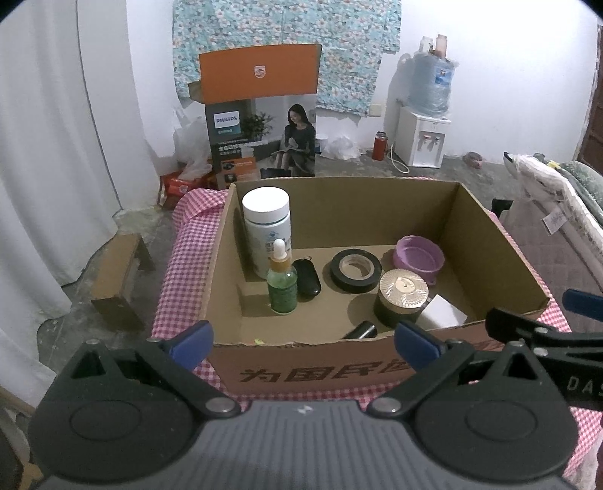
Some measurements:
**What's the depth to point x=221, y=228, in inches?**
10.1 in

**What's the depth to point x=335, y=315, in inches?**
12.8 in

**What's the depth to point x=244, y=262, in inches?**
13.7 in

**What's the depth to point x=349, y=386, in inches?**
9.9 in

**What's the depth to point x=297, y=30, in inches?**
48.5 in

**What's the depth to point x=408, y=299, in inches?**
11.4 in

